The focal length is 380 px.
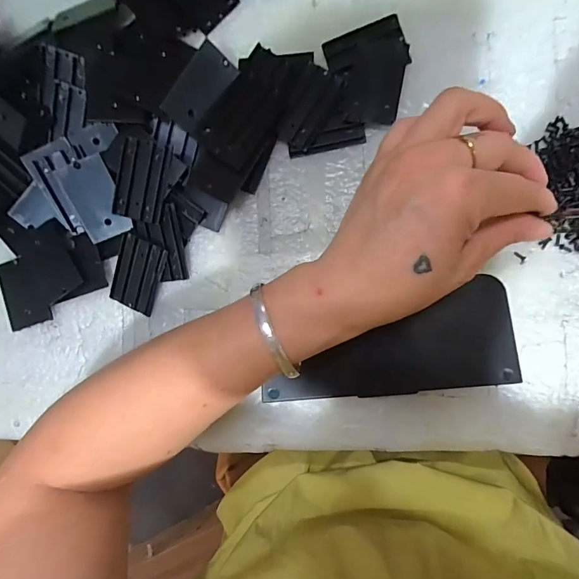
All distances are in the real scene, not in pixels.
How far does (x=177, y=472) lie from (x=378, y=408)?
2.980 ft

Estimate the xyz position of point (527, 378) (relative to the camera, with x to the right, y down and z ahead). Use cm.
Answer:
(16.0, 6.0, 25.1)

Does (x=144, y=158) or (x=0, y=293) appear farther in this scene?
(x=0, y=293)

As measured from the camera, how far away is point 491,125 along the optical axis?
199 mm

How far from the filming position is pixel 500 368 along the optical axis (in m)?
0.238

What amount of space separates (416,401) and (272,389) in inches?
3.95

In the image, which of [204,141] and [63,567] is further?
[204,141]

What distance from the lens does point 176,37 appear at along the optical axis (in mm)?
298

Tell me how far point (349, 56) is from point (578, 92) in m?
0.153

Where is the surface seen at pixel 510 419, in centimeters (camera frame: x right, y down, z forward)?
(14.9, 8.8, 25.0)

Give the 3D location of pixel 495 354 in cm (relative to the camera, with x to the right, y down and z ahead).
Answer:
(13.1, 4.2, 23.9)

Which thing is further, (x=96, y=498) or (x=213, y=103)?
(x=213, y=103)

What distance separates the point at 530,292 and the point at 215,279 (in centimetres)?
22.0

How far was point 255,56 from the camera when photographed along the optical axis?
0.953ft

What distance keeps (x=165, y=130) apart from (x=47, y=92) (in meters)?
0.087

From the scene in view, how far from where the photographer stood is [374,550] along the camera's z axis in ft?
0.682

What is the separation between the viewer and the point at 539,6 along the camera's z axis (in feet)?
0.876

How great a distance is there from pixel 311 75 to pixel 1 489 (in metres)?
0.311

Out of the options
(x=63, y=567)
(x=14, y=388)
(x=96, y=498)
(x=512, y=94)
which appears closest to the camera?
(x=63, y=567)

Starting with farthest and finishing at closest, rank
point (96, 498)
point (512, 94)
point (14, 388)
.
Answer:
point (14, 388)
point (512, 94)
point (96, 498)

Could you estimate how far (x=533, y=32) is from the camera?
266 mm

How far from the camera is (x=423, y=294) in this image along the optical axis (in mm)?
183

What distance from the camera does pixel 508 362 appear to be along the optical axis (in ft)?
0.780
